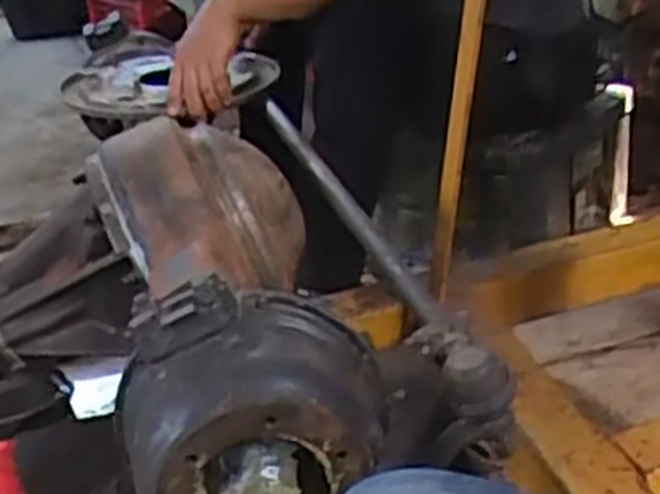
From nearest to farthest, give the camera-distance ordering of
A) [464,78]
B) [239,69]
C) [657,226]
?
1. [464,78]
2. [657,226]
3. [239,69]

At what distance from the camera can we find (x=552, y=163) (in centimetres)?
156.7

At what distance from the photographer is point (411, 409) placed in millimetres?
1075

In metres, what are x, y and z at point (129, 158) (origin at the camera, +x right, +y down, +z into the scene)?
(-0.187, -0.082, 0.957)

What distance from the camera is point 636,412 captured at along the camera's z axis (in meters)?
1.254

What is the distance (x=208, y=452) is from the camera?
2.113 ft

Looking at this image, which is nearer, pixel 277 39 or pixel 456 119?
pixel 456 119

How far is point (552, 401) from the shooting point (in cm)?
99.1

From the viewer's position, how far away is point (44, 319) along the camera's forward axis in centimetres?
99.7

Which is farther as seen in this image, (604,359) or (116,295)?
(604,359)

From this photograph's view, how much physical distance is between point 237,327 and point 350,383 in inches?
3.72

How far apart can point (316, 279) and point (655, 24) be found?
0.704 metres

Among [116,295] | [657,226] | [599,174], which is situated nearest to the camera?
[116,295]

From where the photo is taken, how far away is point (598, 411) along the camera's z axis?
1.265 metres

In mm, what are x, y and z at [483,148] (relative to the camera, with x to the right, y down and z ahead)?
(224, -141, 1482)

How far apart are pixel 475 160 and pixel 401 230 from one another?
8.75 inches

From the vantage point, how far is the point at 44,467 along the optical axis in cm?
100.3

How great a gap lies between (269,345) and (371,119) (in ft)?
2.827

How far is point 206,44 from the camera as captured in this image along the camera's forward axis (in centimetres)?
124.8

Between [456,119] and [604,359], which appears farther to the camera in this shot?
[604,359]

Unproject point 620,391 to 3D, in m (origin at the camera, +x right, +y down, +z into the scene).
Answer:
(0.376, 0.187, 1.290)

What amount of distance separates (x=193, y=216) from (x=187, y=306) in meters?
0.270

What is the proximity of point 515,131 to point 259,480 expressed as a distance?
95.7cm
